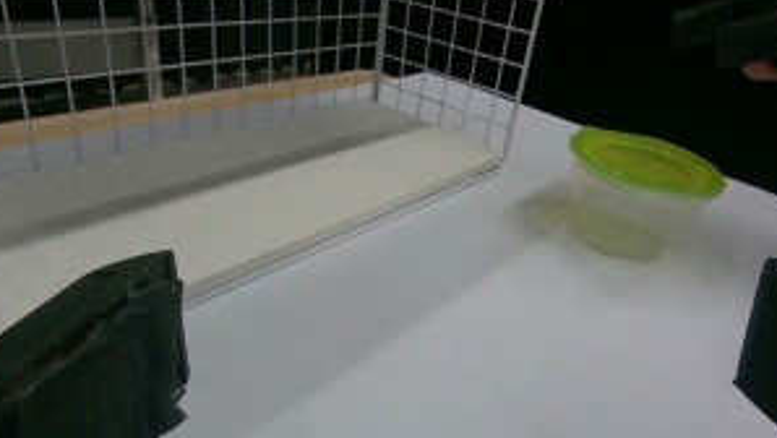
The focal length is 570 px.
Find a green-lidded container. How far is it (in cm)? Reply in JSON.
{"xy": [645, 183], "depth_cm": 34.7}
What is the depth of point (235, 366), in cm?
25.5
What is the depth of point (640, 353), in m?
0.31
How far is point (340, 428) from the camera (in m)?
0.23
